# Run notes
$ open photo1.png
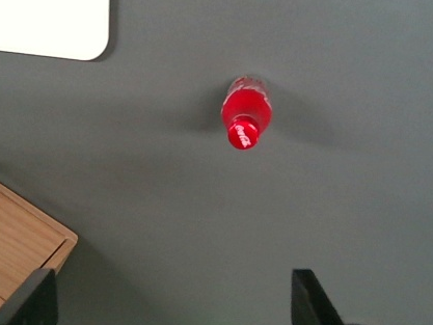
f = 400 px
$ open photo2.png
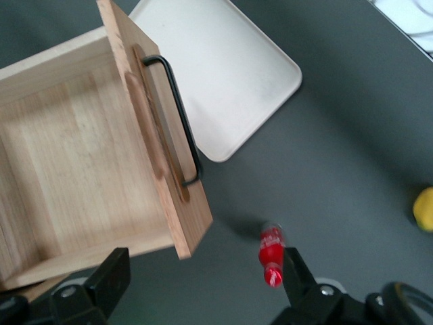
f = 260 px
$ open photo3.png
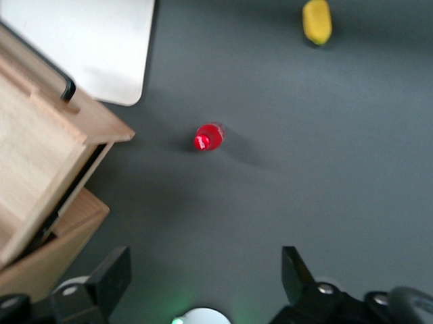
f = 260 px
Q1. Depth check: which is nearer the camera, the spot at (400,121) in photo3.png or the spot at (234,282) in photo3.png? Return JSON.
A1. {"result": "spot at (400,121) in photo3.png"}

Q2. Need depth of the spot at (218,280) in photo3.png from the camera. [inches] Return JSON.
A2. {"result_in": 27.7}

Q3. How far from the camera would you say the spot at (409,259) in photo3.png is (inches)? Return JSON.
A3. {"result_in": 25.1}

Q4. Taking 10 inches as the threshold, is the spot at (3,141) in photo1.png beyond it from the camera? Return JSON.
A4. {"result": true}

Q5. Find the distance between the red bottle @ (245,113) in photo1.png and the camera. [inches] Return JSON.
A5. {"result_in": 14.6}

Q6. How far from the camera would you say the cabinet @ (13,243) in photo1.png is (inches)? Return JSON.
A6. {"result_in": 21.2}

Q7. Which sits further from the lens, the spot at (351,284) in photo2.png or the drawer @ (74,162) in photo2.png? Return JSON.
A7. {"result": "spot at (351,284) in photo2.png"}

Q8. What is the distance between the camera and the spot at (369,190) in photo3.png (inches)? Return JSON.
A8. {"result_in": 24.1}

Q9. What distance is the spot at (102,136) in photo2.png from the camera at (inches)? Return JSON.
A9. {"result_in": 14.5}

